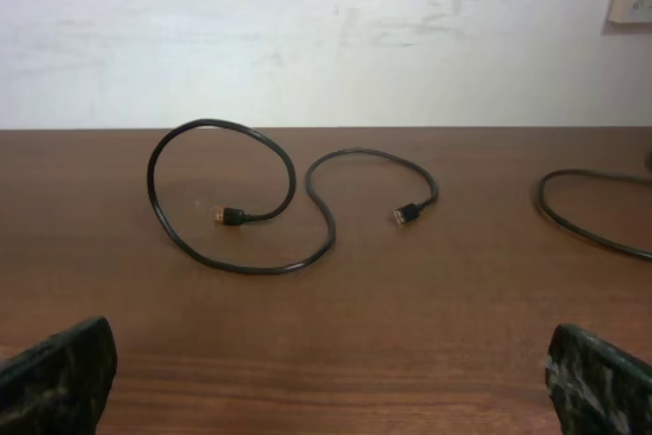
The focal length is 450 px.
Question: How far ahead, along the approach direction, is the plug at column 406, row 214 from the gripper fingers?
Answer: 30.3 cm

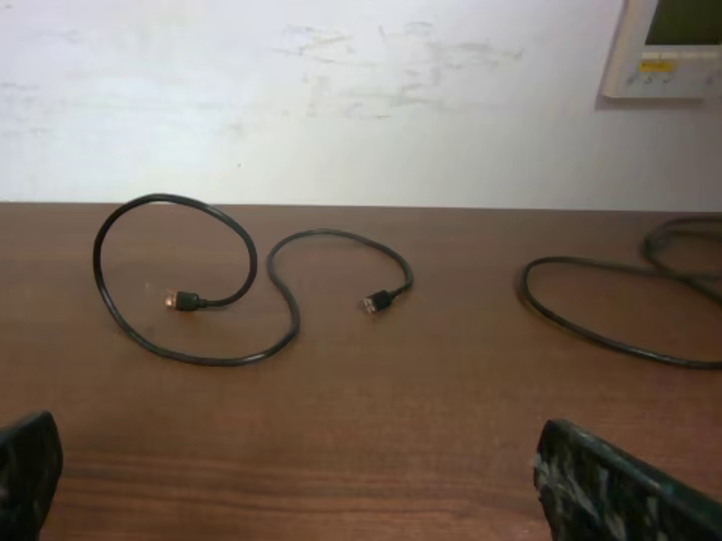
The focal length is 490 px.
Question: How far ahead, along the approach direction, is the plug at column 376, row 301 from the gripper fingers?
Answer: 30.4 cm

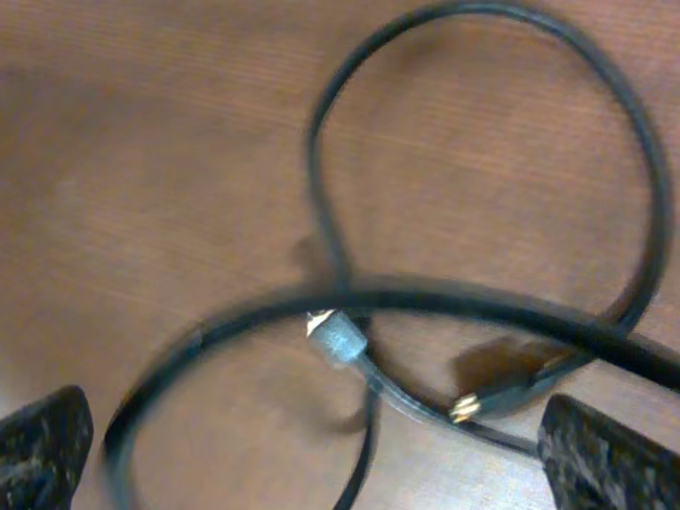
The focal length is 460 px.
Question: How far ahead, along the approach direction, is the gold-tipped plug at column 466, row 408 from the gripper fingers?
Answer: 6.6 cm

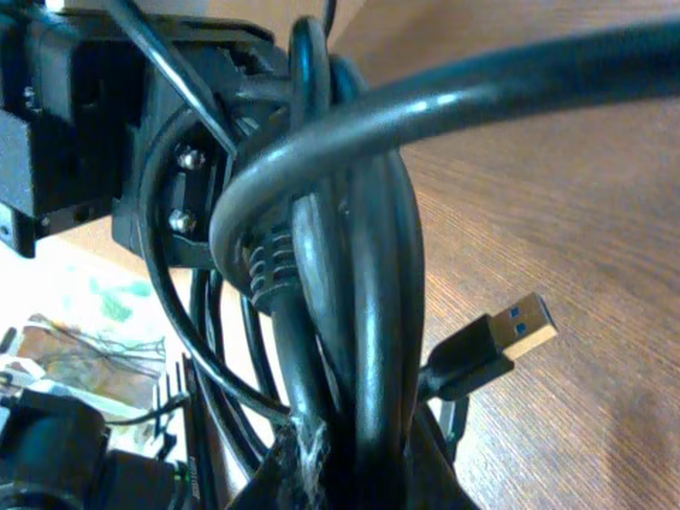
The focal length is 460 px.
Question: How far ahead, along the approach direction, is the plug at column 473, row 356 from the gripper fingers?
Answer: 3.0 cm

